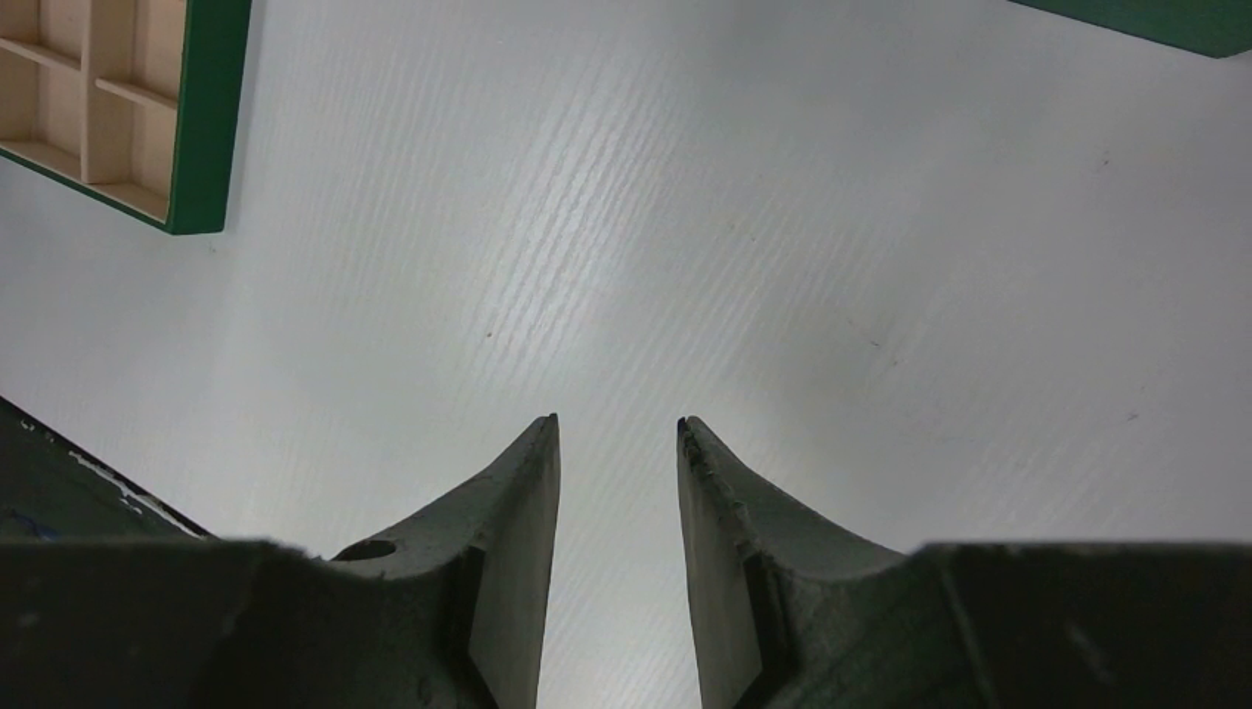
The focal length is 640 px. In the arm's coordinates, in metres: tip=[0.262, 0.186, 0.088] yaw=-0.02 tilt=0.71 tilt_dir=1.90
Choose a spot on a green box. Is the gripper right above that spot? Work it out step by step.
Green box: at (118, 67)
Where the gripper would land: (682, 354)
Error right in the picture: about -0.227 m
Error up in the picture: about 0.103 m
Picture right, in the arm's axes = (cos(yaw), sin(yaw)) = (cos(-0.02), sin(-0.02)) = (1.000, -0.020)
Picture up, in the arm's axes = (-sin(yaw), cos(yaw)) = (0.020, 1.000)
Move = error right * picture right + error up * picture up = -0.227 * (1.000, -0.020) + 0.103 * (0.020, 1.000) = (-0.225, 0.108) m
Goal = tip + move = (0.262, 0.186) + (-0.225, 0.108) = (0.037, 0.294) m
Length of the move = sqrt((-0.225)^2 + 0.108^2) = 0.250 m
Lined up (within 0.02 m)? 0.250 >= 0.02, so no
